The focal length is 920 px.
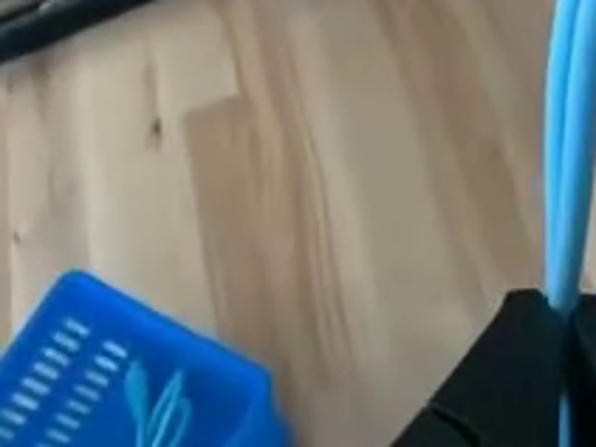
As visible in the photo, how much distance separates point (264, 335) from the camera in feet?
1.368

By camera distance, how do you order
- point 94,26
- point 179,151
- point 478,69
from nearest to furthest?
point 478,69 → point 179,151 → point 94,26

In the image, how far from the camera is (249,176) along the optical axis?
460 millimetres

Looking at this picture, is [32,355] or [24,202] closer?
[32,355]

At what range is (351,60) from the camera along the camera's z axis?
467mm

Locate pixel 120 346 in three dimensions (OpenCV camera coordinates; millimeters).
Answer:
(-73, 52, 413)

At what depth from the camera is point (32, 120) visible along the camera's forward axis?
536mm

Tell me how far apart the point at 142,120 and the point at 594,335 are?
434 millimetres

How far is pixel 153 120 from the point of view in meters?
0.502

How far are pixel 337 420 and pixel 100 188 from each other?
0.188 m

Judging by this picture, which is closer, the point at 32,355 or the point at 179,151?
the point at 32,355

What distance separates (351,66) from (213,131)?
0.078 meters

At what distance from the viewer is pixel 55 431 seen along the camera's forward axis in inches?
16.19

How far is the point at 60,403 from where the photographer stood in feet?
1.345

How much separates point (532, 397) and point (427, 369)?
307mm

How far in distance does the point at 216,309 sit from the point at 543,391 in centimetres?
36.1

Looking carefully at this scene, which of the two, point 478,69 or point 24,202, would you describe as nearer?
point 478,69

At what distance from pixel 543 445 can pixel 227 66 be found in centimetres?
44.5

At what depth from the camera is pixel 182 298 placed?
0.443m

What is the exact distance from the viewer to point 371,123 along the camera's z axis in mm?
445

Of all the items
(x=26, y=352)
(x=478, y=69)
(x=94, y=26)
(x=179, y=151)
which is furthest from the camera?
(x=94, y=26)

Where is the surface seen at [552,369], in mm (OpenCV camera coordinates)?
(24, 14, 83)

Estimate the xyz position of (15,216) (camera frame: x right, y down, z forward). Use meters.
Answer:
(-0.142, -0.004, 0.508)
